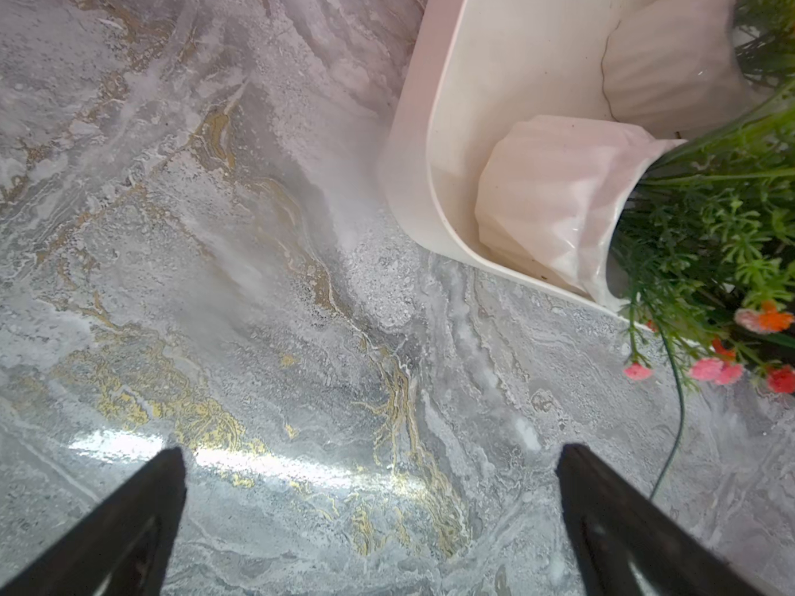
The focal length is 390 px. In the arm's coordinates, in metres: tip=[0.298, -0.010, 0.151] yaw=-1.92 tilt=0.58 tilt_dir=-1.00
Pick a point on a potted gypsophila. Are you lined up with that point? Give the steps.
Potted gypsophila: pixel (705, 52)
Going straight down, the gripper lands at: (286, 334)
Error right in the image ~ 0.245 m
Error up in the image ~ 0.160 m
Image right, in the arm's axes = (cos(yaw), sin(yaw)) = (cos(-1.92), sin(-1.92)) = (-0.342, -0.940)
Image up, in the arm's axes = (-sin(yaw), cos(yaw)) = (0.940, -0.342)
Move = error right * image right + error up * image up = 0.245 * (-0.342, -0.940) + 0.160 * (0.940, -0.342) = (0.067, -0.285) m
Goal = tip + move = (0.298, -0.010) + (0.067, -0.285) = (0.365, -0.295) m
Length of the move = sqrt(0.067**2 + (-0.285)**2) = 0.293 m
Lined up (within 0.02 m)? 0.293 >= 0.02, so no
